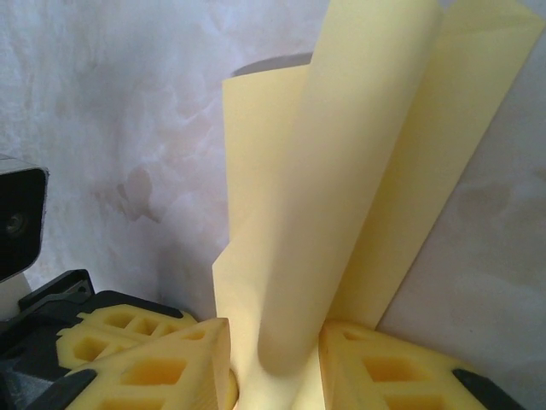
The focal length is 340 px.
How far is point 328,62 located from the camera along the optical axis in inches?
2.98

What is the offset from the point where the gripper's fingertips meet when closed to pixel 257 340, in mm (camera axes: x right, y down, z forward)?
(-6, 8, 17)

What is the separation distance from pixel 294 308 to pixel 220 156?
2.31 inches

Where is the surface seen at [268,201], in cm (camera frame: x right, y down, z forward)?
(-0.1, -0.2, 10.2)

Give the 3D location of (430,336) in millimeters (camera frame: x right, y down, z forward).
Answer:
(37, 30, 78)

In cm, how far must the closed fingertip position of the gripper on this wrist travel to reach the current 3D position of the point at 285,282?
1.5

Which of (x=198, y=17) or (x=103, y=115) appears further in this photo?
(x=103, y=115)

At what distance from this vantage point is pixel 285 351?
10.0 cm

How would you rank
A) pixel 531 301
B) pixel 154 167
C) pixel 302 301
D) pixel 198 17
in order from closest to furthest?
pixel 531 301
pixel 302 301
pixel 198 17
pixel 154 167

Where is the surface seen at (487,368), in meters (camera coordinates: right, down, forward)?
(0.046, 0.034, 0.071)

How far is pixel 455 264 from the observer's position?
72 millimetres

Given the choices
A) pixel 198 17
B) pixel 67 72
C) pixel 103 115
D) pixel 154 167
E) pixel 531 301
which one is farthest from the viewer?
pixel 67 72

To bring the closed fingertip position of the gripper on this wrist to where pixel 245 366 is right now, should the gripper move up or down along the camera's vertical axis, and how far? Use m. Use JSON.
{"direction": "down", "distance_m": 0.020}

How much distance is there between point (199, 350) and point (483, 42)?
3.28 inches

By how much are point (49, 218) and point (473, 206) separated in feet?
1.077

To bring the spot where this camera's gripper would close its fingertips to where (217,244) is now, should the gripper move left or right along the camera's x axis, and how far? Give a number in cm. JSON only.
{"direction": "left", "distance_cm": 2.2}

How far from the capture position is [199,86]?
0.122m

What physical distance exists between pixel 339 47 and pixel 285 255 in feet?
0.176

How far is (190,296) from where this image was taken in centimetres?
15.0

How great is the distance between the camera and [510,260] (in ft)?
0.213

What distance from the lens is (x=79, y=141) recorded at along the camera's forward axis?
0.699 feet

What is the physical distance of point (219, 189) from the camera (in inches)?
4.86

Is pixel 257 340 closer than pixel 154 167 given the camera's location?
Yes

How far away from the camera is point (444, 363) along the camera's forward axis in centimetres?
6.6

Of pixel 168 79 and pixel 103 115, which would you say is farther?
pixel 103 115

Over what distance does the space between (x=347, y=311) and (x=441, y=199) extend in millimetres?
40
